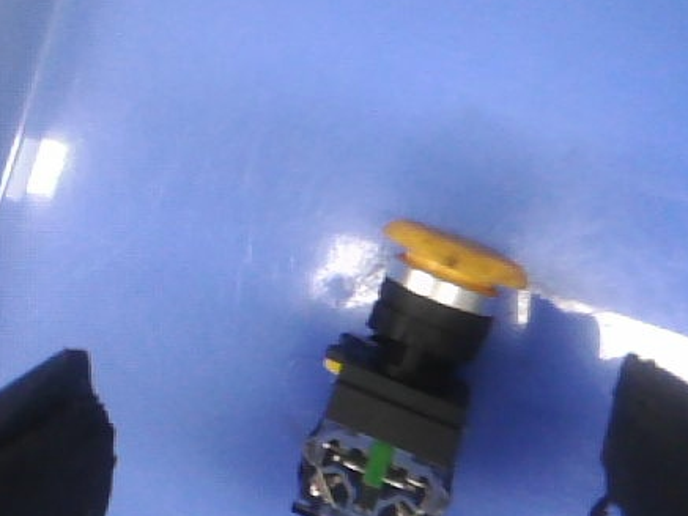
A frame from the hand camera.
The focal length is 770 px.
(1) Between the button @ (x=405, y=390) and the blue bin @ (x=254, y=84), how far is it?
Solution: approximately 0.10 meters
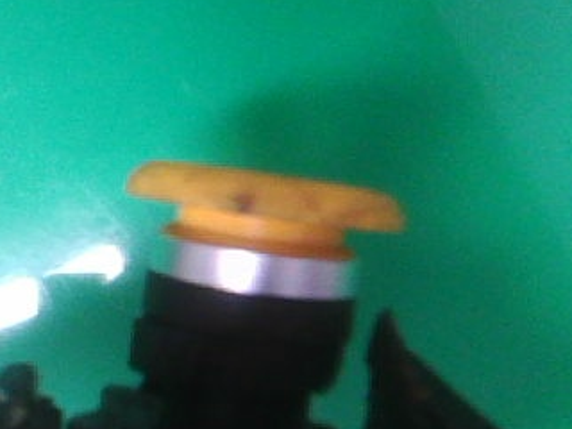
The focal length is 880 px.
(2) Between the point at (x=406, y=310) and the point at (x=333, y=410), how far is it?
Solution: approximately 0.02 meters
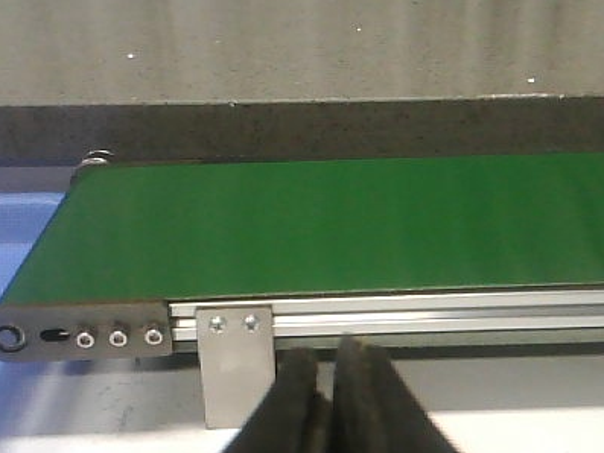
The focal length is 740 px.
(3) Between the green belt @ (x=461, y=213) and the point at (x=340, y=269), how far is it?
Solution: approximately 0.09 meters
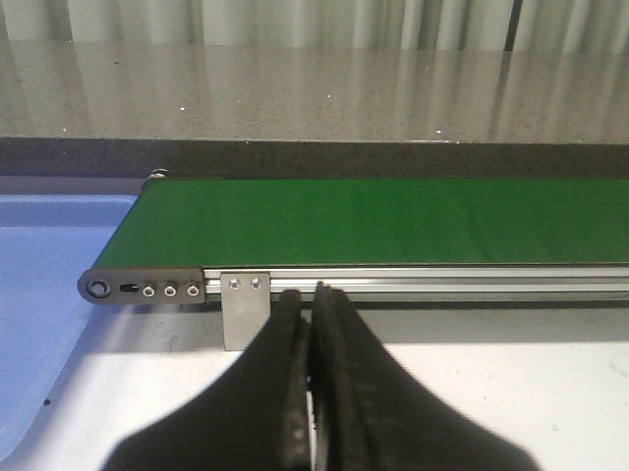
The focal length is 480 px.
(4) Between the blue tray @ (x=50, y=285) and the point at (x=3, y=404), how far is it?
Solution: approximately 0.13 meters
